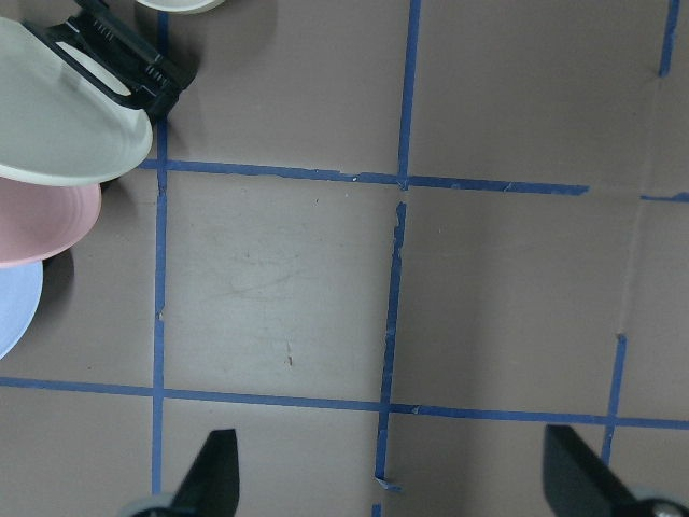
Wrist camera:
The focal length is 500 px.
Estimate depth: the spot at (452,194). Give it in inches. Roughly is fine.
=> Depth: 20 inches.
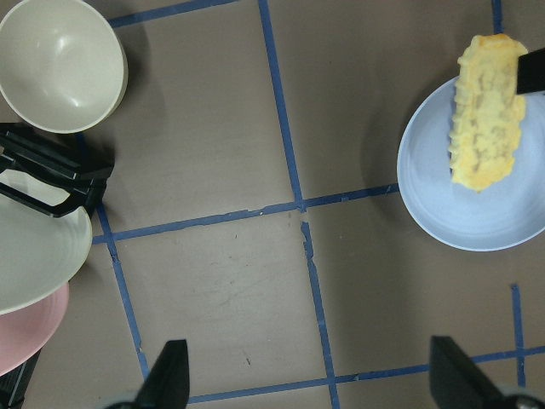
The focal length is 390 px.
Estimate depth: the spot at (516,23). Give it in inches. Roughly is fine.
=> Depth: 17 inches.
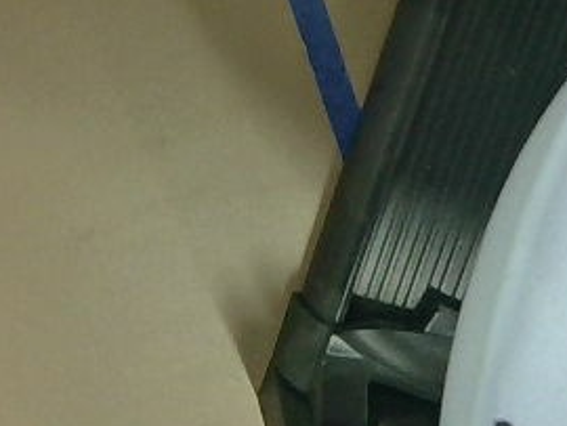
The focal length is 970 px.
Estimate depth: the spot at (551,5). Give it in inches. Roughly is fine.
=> Depth: 10 inches.
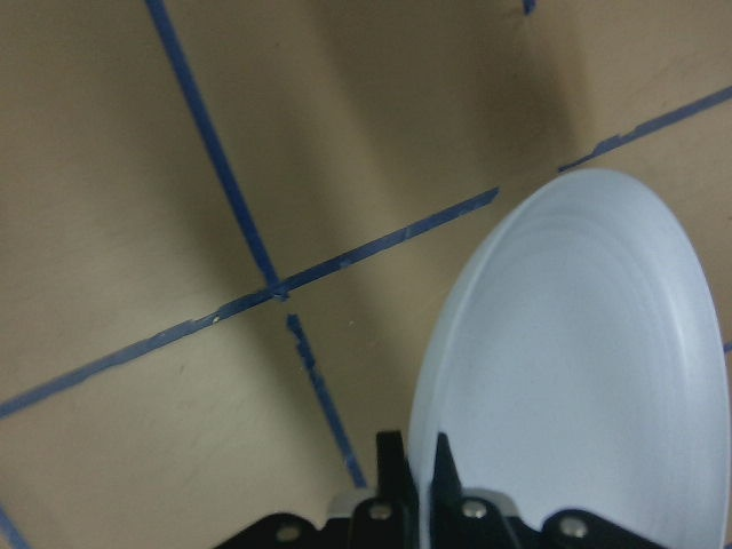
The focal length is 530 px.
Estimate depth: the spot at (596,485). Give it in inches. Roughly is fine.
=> Depth: 9 inches.
